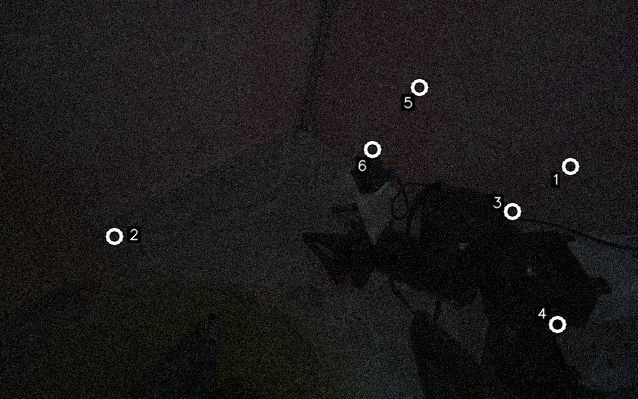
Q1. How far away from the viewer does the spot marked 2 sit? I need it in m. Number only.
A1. 0.432

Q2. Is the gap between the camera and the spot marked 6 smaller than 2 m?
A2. Yes

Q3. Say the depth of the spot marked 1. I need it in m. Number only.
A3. 0.471

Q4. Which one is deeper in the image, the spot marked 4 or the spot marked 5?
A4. spot marked 5

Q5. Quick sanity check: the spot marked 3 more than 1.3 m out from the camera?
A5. No

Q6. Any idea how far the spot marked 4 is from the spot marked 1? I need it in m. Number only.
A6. 0.453

